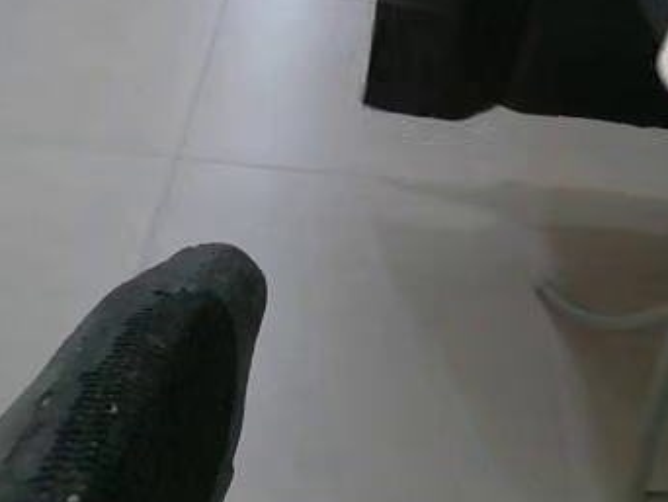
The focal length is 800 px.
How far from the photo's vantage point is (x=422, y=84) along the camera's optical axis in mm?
871

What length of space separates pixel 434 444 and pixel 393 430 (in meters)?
0.050

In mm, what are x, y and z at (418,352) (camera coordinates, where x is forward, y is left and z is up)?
(1013, -108, -127)

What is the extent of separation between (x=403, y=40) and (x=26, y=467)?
0.835 metres

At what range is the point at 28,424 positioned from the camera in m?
0.070

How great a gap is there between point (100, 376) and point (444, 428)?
0.909 metres

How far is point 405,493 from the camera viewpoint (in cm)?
90.2

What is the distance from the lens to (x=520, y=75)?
0.795 m

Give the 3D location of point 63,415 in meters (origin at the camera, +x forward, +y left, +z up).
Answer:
(0.069, 0.022, -0.013)

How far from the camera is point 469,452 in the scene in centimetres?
93.2

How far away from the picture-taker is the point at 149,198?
115.8 centimetres

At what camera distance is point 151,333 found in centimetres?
7.8

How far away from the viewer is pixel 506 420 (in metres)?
0.958

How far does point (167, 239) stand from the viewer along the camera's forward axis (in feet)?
3.637

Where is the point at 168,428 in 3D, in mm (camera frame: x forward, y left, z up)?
(74, 14, -15)

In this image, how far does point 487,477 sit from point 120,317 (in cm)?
89.2

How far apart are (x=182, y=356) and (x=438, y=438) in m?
0.897

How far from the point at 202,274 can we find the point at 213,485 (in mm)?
22
